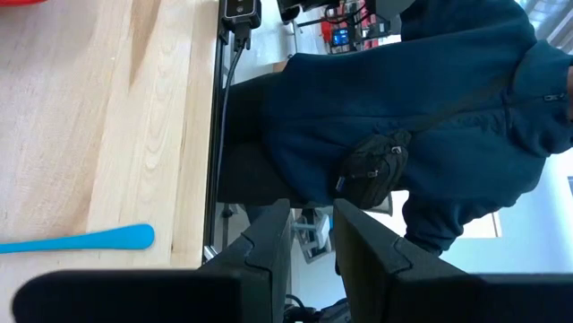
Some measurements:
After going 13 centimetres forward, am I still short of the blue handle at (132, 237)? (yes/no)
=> no
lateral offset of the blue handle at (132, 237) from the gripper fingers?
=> left by 13.7 centimetres
